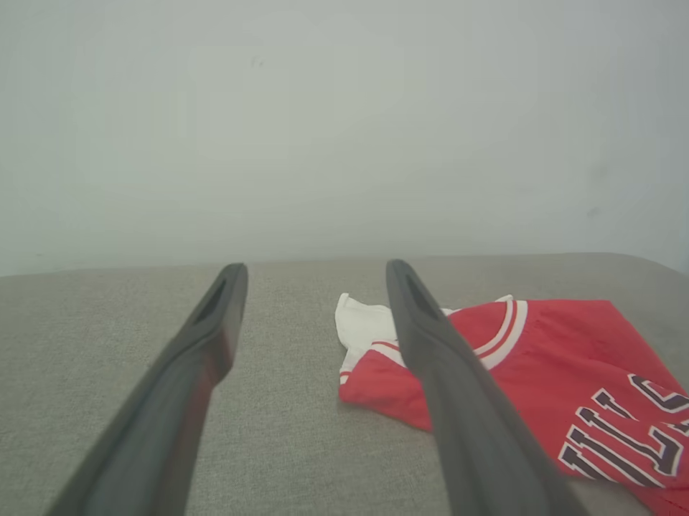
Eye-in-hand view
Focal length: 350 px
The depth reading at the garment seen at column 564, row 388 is 0.27 m.
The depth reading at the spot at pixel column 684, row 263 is 0.98 m.
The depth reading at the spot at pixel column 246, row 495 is 0.20 m.
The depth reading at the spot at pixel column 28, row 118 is 0.47 m.
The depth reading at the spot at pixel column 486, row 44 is 0.58 m.
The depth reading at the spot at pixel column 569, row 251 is 0.84 m.
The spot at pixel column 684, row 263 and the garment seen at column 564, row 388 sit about 1.07 m from each other.
